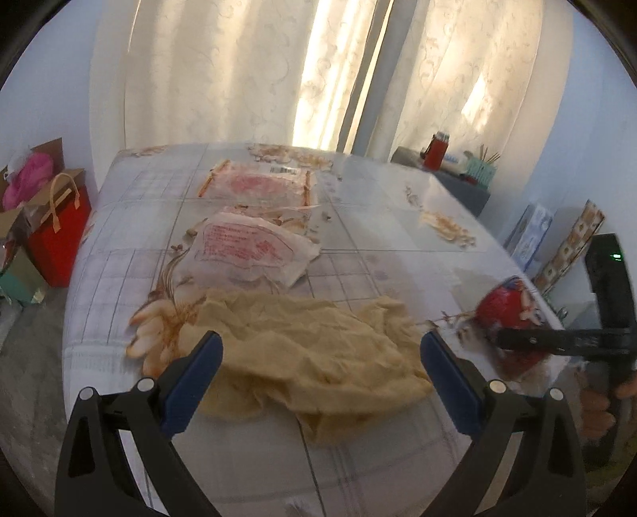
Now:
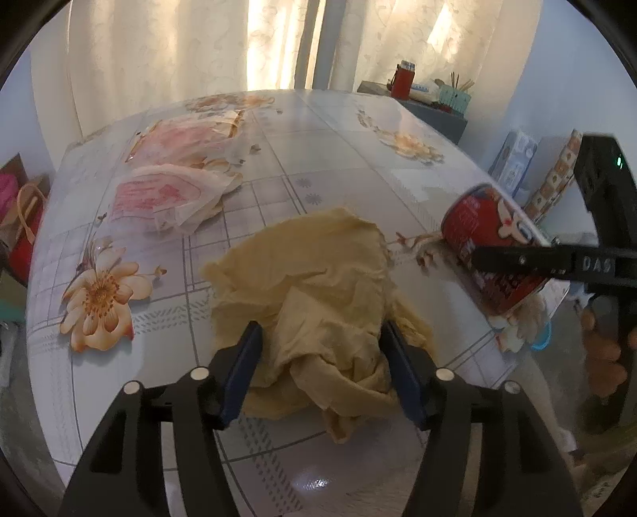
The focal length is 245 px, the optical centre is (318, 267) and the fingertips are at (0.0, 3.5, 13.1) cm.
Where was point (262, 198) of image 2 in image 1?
[339, 268]
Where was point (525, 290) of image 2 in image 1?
[534, 361]
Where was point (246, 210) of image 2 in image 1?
[327, 277]
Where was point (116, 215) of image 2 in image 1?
[208, 256]
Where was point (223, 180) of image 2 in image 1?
[311, 247]
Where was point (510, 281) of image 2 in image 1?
[524, 354]
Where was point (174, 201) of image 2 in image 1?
[271, 259]
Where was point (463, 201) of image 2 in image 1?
[496, 290]
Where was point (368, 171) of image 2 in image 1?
[419, 253]
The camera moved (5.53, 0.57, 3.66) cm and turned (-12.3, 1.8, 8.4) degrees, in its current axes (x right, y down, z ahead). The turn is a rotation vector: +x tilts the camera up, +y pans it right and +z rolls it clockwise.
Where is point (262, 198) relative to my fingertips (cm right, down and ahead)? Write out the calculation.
Same point in image 1: (339, 268)
Lens distortion: small
Corrected for the turn = (339, 268) rotated by (12.3, -1.8, -8.4) degrees = (328, 212)
Shift in x = 328 - 262 = 66 px
Pixels from centre = 328 - 318 = 10 px
Depth = (focal length * move right - pixels from centre * move ahead) / shift = (245 * 5.53 - 10 * 3.66) / 66 = (1354.85 - 36.6) / 66 = 1318.25 / 66 = 20.0 cm
Right of the camera ~ -4.8 cm
Down from the camera ~ -6.0 cm
Offset = (right, down, depth) - fingertips = (-4.8, -6.0, 20.0) - (0.0, 3.5, 13.1) = (-4.8, -9.5, 6.9) cm
Would closing now pinch that exact spot? no
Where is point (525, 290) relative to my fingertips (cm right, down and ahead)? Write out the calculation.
Same point in image 1: (534, 361)
Lens distortion: too large to triangulate
Depth ~ 11.3 cm
Right of the camera ~ 13.1 cm
Down from the camera ~ 1.4 cm
Offset = (right, down, depth) - fingertips = (13.1, 1.4, 11.3) - (0.0, 3.5, 13.1) = (13.1, -2.1, -1.8) cm
Would closing now pinch that exact spot? no
